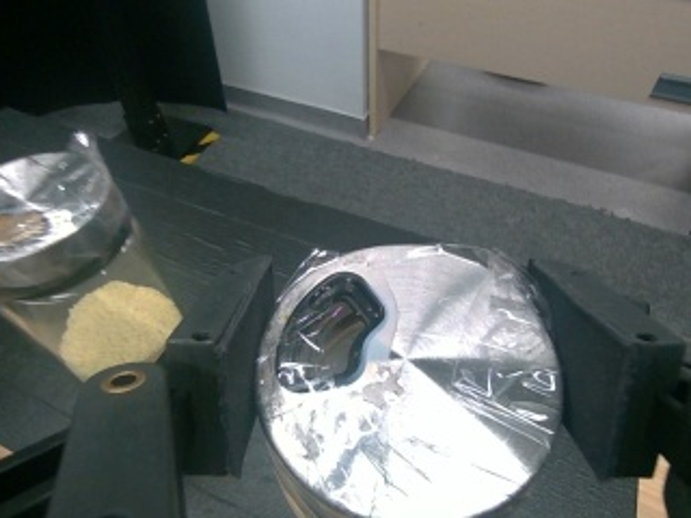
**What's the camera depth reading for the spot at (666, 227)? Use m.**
1.49m

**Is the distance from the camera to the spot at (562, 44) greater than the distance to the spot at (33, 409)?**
yes

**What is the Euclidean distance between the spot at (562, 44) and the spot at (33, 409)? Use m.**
1.48m

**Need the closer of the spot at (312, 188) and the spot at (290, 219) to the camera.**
the spot at (290, 219)

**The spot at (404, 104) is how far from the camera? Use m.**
1.99m

